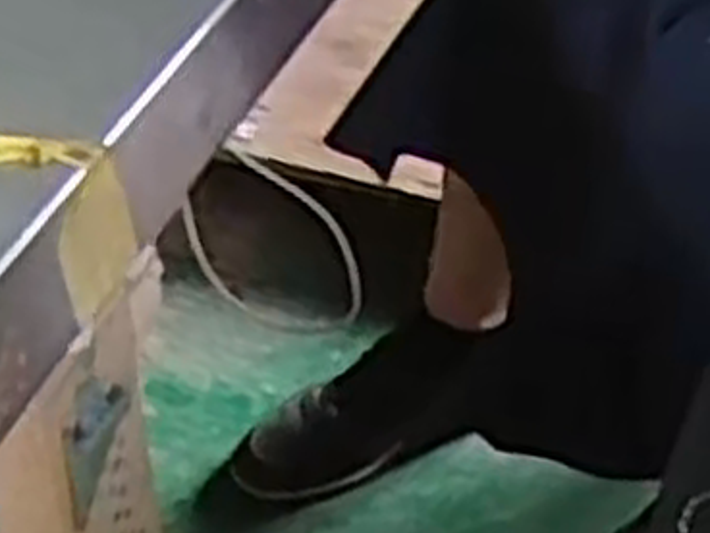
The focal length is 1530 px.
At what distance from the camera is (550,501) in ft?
4.172

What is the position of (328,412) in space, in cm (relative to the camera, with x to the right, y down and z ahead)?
(-2.1, 12.3, 131.2)

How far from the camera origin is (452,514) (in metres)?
1.282

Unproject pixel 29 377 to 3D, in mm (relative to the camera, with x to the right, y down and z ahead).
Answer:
(-103, 35, 499)

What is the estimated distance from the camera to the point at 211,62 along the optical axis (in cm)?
74.4

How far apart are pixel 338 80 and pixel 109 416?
78.2 cm

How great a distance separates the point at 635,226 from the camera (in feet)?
3.204

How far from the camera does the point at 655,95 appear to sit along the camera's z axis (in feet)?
2.843

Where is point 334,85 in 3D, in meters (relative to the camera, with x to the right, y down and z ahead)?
(-0.020, -0.184, 1.566)

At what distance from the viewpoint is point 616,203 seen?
95.9 cm

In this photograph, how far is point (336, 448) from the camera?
4.320 feet

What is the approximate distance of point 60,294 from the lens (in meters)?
0.508

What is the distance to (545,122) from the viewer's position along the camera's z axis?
906 millimetres
